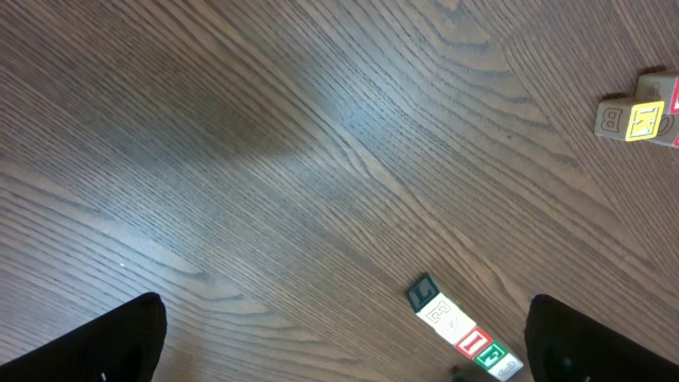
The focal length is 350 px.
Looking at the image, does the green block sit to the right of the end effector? Yes.
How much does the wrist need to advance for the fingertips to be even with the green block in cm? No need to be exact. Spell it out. Sixteen centimetres.
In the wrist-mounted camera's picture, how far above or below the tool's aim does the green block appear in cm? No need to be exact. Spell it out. Down twenty-two centimetres.
